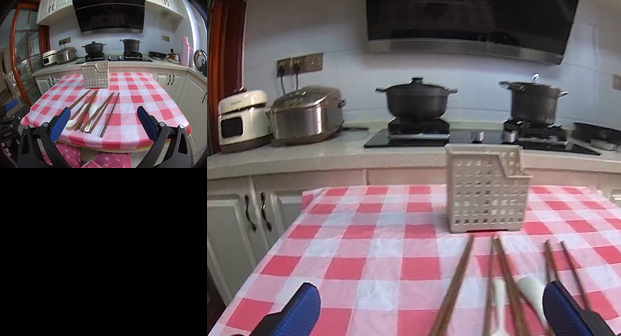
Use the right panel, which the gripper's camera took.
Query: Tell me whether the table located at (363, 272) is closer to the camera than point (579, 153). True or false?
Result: true
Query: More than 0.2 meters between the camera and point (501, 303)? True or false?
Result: true
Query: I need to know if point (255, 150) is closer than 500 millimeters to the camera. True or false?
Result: false
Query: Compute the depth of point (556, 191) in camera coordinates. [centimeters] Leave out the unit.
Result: 69.5
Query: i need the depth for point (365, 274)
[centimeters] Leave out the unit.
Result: 35.9
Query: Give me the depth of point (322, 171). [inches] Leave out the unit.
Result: 29.2
